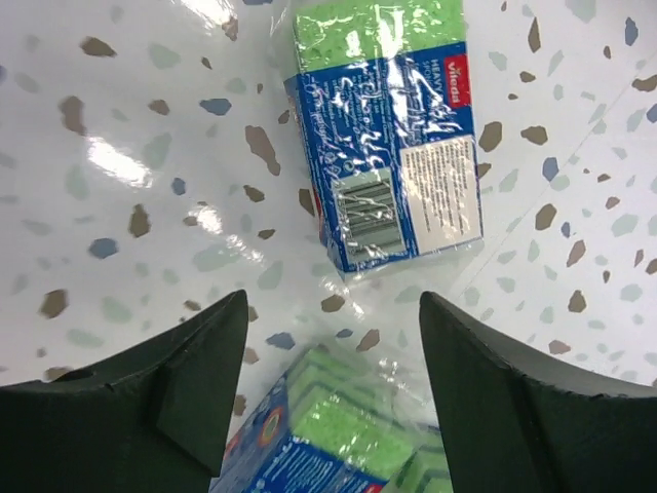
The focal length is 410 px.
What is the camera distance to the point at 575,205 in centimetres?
27.5

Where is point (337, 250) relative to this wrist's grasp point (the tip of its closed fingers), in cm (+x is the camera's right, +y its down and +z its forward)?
(0.2, -1.9, 3.7)

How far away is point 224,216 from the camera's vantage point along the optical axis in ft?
0.774

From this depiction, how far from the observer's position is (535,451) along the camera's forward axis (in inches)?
2.52

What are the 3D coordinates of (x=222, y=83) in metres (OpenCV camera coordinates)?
(-0.061, -0.090, 0.214)

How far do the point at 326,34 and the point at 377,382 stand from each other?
7.98 inches

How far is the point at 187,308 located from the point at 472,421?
199 mm

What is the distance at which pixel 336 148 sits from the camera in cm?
17.3

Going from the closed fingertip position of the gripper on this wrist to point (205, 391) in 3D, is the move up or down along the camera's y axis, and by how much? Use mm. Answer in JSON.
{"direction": "down", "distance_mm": 17}

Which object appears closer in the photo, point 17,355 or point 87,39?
point 87,39

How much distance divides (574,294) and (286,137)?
23.7 cm

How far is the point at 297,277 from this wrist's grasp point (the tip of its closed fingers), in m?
0.109

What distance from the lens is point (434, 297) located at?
13.8cm

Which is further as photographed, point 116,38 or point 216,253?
point 216,253

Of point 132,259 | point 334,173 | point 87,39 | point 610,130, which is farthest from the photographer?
point 610,130

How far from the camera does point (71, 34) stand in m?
0.196

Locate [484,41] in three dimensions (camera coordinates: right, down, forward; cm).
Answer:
(8.5, -12.2, 23.1)

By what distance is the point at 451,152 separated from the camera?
0.184 metres

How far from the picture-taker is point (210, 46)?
0.683 feet

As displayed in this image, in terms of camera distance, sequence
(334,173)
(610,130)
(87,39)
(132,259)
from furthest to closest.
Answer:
(610,130), (132,259), (87,39), (334,173)

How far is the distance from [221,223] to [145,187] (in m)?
0.045

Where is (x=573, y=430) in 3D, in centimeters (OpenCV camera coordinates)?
(3.2, 2.4, 5.4)

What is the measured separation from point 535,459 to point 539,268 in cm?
24.9

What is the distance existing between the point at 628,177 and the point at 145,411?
0.322 meters

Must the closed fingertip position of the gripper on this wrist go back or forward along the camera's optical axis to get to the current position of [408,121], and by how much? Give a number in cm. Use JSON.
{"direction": "forward", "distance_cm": 2.7}

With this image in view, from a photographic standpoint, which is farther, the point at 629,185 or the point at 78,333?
the point at 629,185

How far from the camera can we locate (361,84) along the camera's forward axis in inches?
6.60
